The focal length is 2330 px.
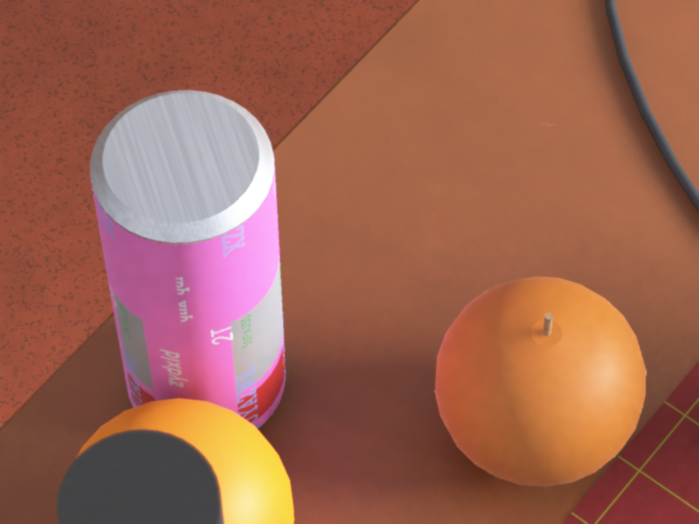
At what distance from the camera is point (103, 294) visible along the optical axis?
6.179 feet

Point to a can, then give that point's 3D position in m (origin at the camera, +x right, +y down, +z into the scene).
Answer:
(192, 251), at (-0.044, -0.003, 0.661)

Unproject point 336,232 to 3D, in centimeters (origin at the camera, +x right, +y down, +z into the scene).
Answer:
(-0.4, -1.0, 81.3)

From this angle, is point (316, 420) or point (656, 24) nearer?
point (316, 420)

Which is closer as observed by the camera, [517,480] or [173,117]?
[173,117]

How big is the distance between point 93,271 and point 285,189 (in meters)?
1.089

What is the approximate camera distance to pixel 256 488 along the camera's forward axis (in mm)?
697

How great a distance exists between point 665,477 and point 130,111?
0.720ft

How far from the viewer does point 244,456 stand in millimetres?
700

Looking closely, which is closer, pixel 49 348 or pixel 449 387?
pixel 449 387

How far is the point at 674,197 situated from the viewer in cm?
82.0

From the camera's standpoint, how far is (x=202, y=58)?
2.008 meters

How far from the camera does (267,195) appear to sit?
667 millimetres

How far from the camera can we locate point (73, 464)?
1.408ft

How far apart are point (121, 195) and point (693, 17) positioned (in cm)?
28.7

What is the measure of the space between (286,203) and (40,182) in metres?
1.147

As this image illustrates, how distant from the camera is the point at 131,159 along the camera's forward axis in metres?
0.667

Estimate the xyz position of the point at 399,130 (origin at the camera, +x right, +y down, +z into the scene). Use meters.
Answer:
(0.018, -0.047, 0.835)
